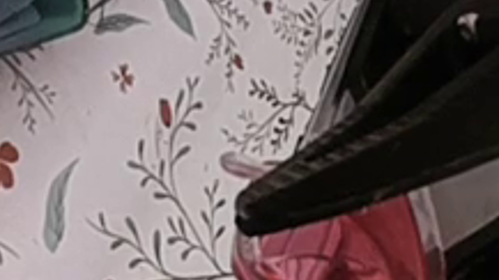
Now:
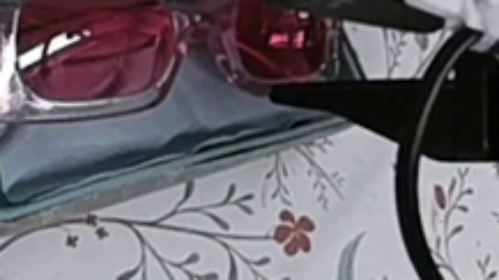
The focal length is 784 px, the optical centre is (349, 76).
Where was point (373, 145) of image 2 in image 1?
[91, 50]
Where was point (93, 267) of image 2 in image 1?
out of view
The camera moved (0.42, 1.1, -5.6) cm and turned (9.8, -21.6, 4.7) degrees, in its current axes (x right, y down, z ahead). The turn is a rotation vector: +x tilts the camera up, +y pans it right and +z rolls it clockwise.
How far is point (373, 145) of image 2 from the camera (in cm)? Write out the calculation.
Match in image 1: (91, 50)
Lens distortion: too large to triangulate
Estimated depth: about 32.4 cm
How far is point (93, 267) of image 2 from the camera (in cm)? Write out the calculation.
Match in image 1: out of view, so can't triangulate
Estimated depth: about 22.0 cm
